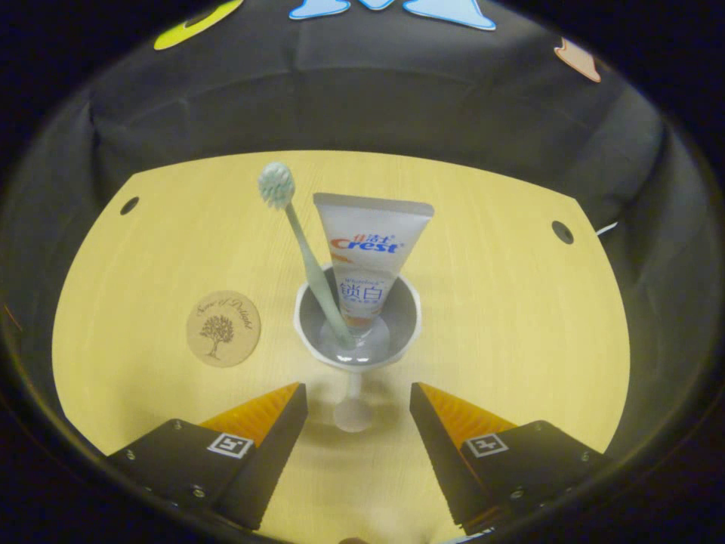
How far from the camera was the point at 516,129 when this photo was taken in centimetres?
32.1

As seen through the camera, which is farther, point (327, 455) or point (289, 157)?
point (289, 157)

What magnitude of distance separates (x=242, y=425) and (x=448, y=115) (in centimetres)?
53.0

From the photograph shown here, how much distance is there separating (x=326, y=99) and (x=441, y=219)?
1.089 ft

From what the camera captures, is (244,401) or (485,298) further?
(485,298)

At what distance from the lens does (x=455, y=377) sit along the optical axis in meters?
0.20

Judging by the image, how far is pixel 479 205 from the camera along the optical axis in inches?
12.78

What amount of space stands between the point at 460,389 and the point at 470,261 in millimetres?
166

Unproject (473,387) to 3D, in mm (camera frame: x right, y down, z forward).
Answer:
(111, 128, 195)

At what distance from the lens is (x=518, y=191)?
0.36 m

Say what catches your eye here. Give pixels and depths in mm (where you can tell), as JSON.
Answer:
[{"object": "coaster", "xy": [223, 328], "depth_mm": 216}, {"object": "cup", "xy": [358, 332], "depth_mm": 197}, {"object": "toothbrush", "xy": [303, 249]}]

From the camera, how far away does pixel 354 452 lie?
16.2 cm

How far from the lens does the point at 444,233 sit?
292 mm

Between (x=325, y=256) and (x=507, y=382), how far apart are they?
25.5 centimetres

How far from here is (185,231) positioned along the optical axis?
28.3cm

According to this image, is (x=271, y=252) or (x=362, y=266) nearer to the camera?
(x=362, y=266)

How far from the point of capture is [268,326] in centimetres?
22.5

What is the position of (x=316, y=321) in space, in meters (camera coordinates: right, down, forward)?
(-0.036, 0.044, 0.183)
